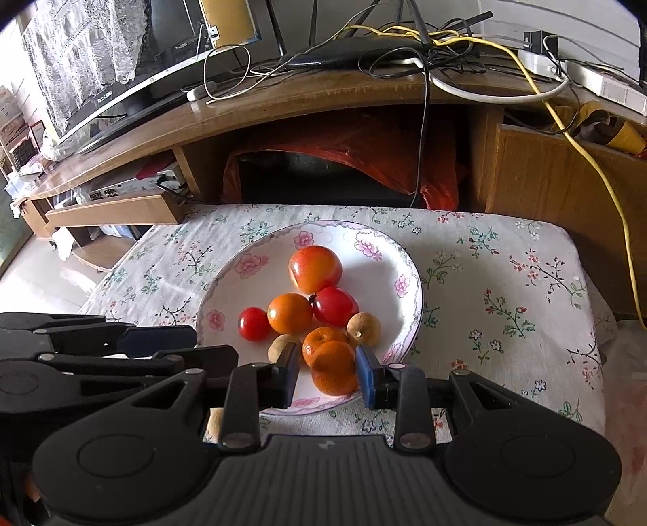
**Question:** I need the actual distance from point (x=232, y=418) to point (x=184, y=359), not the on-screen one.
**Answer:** Around 8.4 cm, point to point.

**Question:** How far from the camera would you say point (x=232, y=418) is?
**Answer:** 6.5 cm, roughly.

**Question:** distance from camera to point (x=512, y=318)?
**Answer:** I'd say 20.1 cm.

